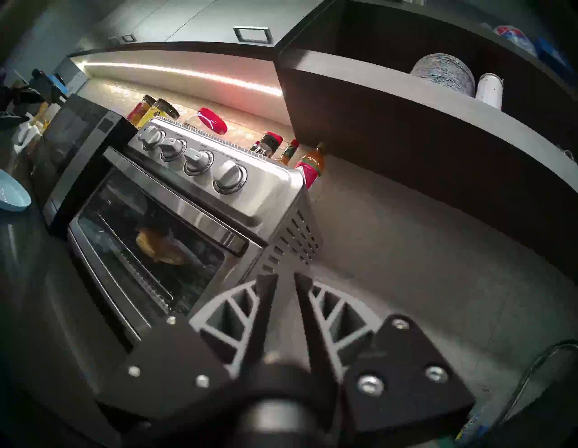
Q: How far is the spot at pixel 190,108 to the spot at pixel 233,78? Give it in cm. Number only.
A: 39.9
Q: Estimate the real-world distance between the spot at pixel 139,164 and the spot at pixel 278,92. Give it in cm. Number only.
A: 46.5
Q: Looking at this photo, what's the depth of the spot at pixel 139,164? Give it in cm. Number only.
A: 37.9
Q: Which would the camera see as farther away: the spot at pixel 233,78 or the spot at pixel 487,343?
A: spot at pixel 233,78
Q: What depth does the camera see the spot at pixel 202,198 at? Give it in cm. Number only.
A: 30.3
